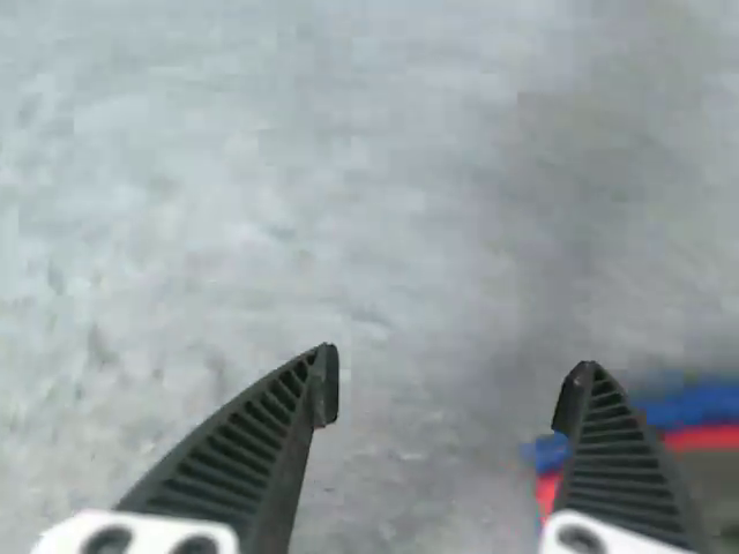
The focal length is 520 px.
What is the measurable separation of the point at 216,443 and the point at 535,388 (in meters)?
0.214

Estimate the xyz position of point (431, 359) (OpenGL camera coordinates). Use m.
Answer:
(0.026, -0.042, -0.265)

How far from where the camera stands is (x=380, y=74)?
23.9cm

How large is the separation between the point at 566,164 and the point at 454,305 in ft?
0.286

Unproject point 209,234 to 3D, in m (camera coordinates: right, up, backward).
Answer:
(-0.080, 0.020, -0.244)

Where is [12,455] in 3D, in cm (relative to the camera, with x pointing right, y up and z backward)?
(-18.1, -8.8, -25.5)

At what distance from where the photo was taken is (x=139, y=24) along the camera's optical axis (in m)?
0.227

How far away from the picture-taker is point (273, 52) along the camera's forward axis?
0.765 feet

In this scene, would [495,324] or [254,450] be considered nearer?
[254,450]

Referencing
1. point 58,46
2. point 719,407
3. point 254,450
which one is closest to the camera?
point 254,450

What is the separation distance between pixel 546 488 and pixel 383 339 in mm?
107

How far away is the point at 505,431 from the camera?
0.910ft

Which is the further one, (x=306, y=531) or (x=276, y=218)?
(x=306, y=531)

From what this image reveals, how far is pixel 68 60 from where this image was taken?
0.227 metres

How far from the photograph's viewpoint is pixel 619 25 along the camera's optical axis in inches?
9.59

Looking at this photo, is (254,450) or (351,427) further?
(351,427)

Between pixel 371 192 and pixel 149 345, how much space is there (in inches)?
5.10

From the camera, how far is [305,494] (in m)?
0.273

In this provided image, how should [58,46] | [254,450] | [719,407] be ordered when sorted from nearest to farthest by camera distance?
[254,450] → [58,46] → [719,407]

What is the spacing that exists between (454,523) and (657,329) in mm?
150

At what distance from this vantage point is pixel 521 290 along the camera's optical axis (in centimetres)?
26.3

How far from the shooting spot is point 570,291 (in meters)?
0.265

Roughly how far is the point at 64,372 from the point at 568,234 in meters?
0.254
